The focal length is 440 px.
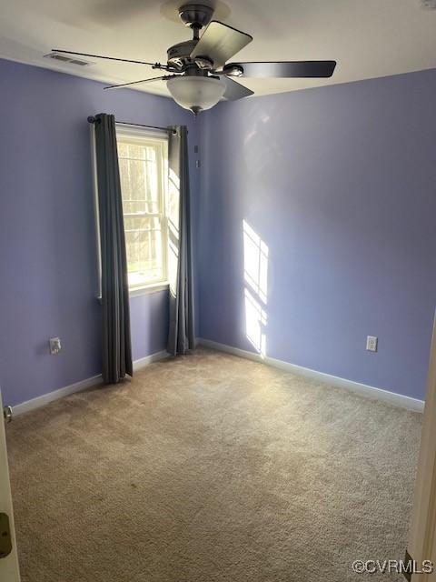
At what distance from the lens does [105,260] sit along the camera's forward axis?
11.7 feet

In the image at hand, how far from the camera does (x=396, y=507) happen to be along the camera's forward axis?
2.34 m

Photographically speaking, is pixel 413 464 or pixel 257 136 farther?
pixel 257 136

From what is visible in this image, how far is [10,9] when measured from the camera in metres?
2.10

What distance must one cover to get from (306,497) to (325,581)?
0.53 m

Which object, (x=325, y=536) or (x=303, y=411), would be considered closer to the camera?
(x=325, y=536)

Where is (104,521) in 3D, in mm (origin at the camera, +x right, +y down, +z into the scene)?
(-573, 1167, 2236)

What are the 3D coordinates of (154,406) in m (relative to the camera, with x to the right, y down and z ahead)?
(-0.49, 0.89, 3.41)

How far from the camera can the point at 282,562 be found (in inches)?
78.7

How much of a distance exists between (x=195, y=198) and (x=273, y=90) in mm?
1289

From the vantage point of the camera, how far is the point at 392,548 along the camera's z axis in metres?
2.07

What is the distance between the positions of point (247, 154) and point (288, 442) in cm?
252

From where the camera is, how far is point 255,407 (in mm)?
3404

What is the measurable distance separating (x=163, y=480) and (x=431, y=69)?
3.15 m

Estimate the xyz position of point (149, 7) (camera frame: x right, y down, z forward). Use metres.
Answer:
(-0.32, -1.33, 2.07)

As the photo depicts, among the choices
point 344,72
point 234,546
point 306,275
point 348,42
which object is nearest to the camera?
point 234,546

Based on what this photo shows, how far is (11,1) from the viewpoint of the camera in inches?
78.5

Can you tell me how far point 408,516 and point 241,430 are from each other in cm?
116

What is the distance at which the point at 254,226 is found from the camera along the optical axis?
4.12 meters

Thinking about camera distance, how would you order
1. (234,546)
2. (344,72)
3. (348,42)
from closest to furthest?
(234,546), (348,42), (344,72)

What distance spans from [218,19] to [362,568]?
269cm

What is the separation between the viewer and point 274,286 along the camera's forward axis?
407 centimetres

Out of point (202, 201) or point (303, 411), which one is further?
point (202, 201)
